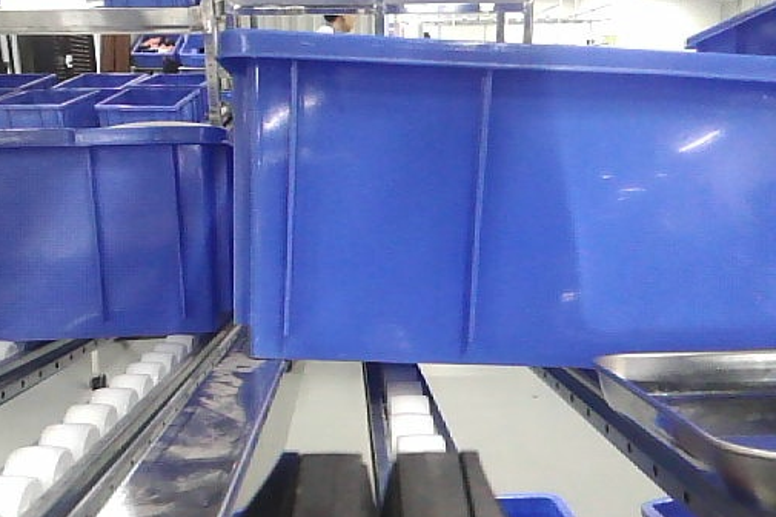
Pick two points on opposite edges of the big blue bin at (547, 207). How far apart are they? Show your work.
Real size: about 17.3 cm
Endpoints: (544, 363), (552, 46)
Size in pixels = sqrt((552 - 544)^2 + (363 - 46)^2) = 317 px
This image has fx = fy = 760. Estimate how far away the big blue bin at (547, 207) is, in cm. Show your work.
Distance = focal length * real size / size in pixels = 760 * 17.3 / 317 = 41.5 cm
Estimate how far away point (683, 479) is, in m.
0.347
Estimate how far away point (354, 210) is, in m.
0.410
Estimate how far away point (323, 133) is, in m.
0.401
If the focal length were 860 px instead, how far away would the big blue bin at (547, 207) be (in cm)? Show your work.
Distance = focal length * real size / size in pixels = 860 * 17.3 / 317 = 46.9 cm
